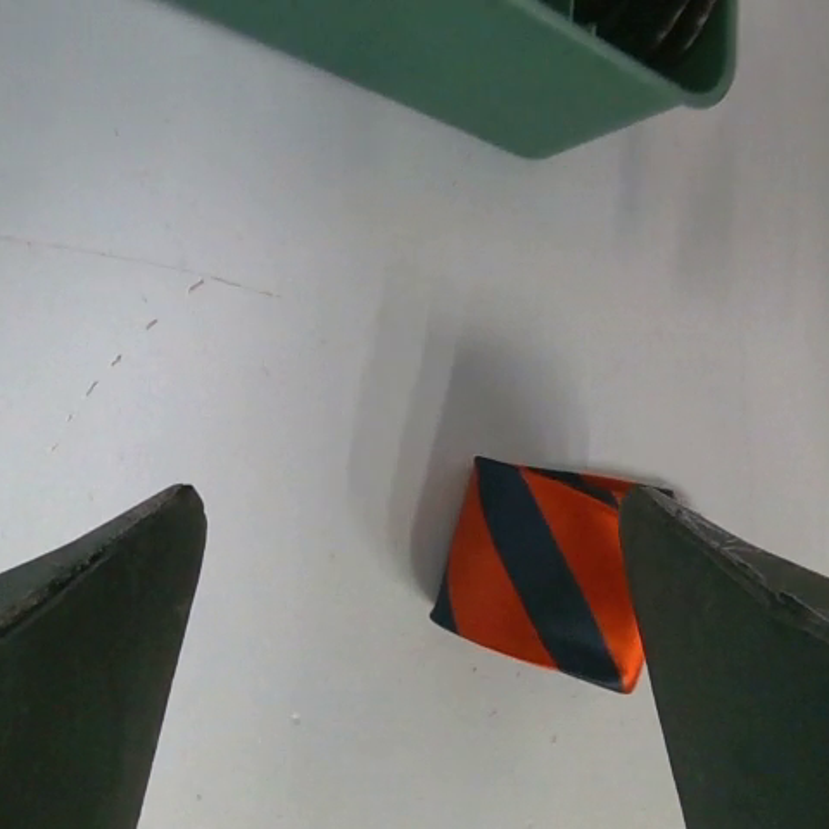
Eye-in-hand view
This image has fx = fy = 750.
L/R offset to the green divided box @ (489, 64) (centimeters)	right by 2.7
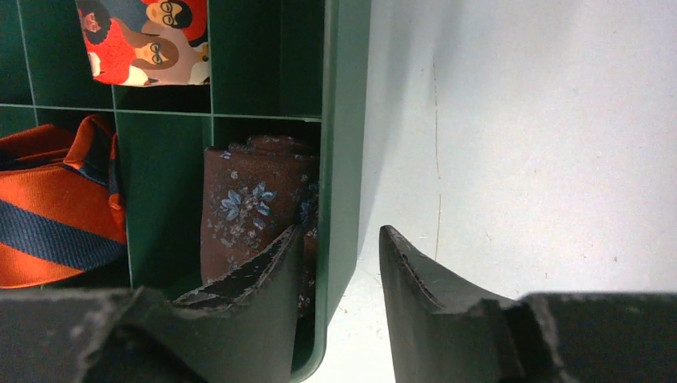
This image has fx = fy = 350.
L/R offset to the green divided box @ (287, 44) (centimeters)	left by 3.1
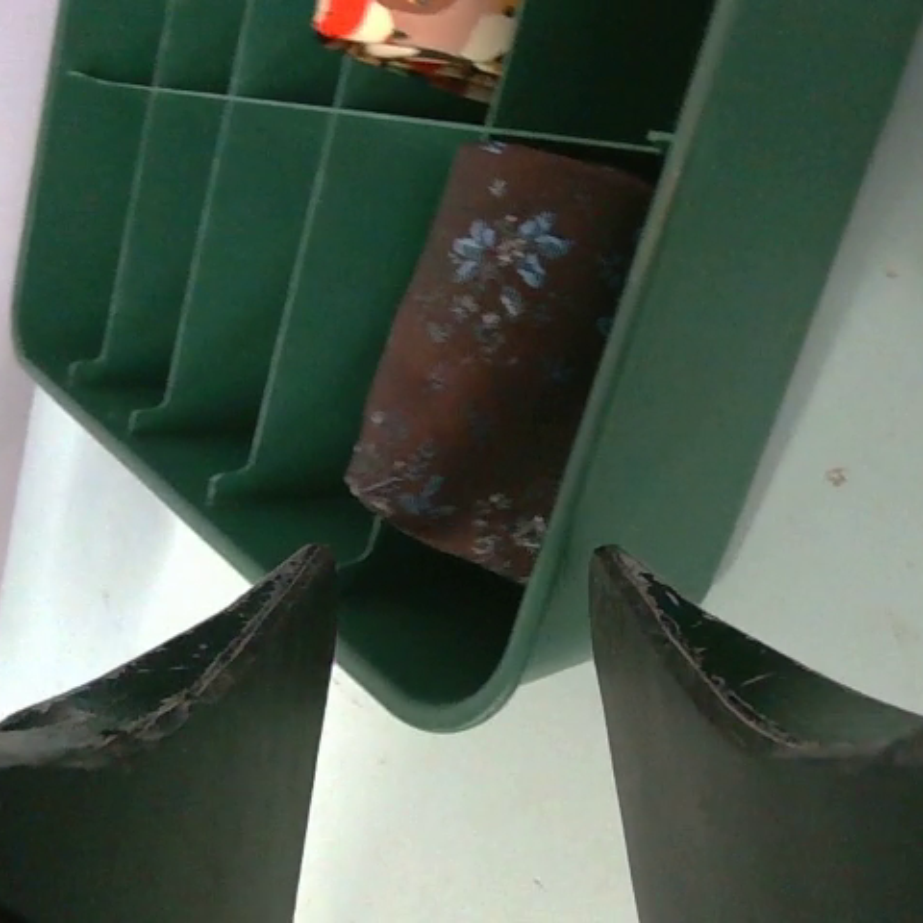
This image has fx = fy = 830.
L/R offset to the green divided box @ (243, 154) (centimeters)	left by 6.9
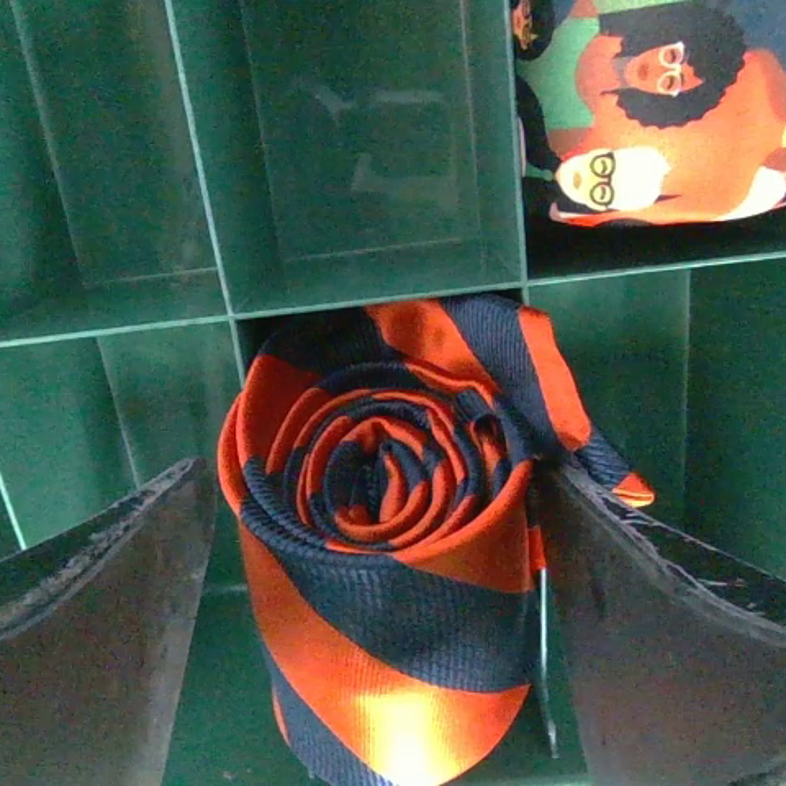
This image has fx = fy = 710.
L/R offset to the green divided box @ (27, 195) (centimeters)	left by 9.0
